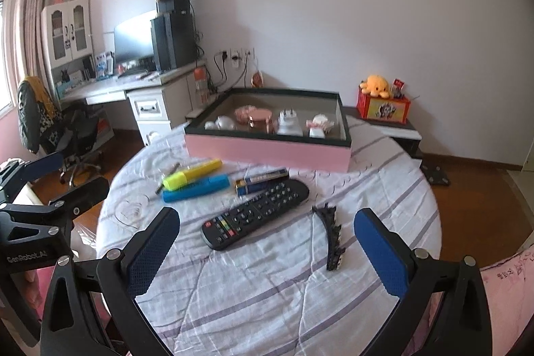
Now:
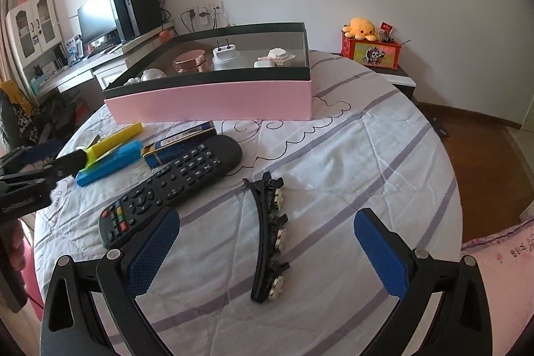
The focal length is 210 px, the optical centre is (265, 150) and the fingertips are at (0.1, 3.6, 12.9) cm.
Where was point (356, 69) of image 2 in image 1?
[375, 134]
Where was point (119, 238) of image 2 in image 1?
[227, 241]
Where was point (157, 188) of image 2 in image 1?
[254, 209]
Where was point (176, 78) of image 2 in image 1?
[253, 133]
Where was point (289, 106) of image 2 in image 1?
[334, 162]
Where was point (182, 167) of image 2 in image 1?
[271, 197]
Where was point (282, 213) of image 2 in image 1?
[338, 225]
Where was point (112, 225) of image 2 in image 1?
[219, 232]
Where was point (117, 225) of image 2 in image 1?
[225, 232]
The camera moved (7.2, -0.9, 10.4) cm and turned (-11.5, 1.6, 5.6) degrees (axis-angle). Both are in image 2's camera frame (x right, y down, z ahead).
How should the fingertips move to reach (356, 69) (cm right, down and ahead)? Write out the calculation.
Same point in image 1: (375, 134)
Lens distortion: too large to triangulate
Depth ≈ 28.8 cm
Right of the camera ≈ 14.3 cm
Down from the camera ≈ -12.7 cm
Offset = (right, down, depth) - fingertips = (14.3, -12.7, 28.8) - (0.1, 3.6, 12.9) = (14.2, -16.3, 15.9) cm
Between the fingers? no
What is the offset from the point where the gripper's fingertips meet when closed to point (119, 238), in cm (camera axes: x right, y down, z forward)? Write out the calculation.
Same point in image 1: (227, 241)
Lens distortion: too large to triangulate
Depth ≈ 12.0 cm
Right of the camera ≈ -11.0 cm
Down from the camera ≈ 6.7 cm
Offset = (right, down, depth) - fingertips = (-11.0, 6.7, 12.0) - (0.1, 3.6, 12.9) = (-11.1, 3.1, -0.9) cm
Between the fingers? no
